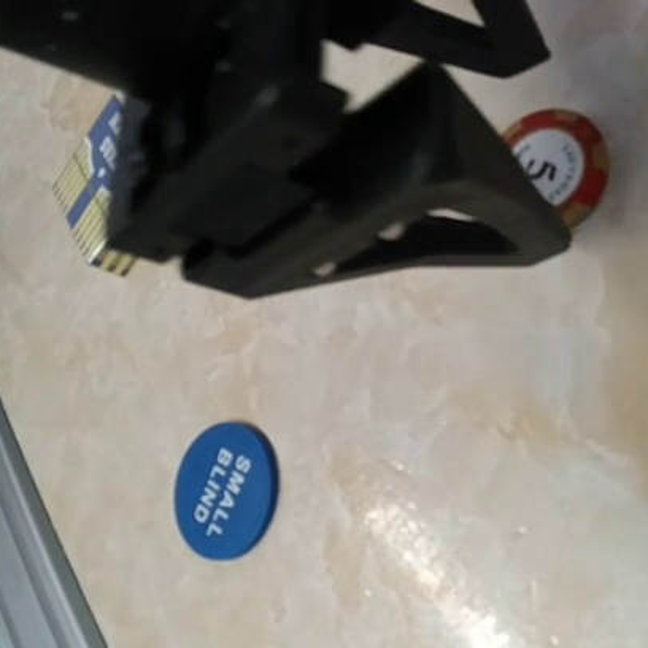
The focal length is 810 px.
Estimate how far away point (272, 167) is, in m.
0.13
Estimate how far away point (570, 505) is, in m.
0.20
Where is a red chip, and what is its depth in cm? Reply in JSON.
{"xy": [558, 143], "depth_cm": 22.5}
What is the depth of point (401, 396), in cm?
24.3
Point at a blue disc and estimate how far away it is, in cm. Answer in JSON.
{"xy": [226, 483], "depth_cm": 27.8}
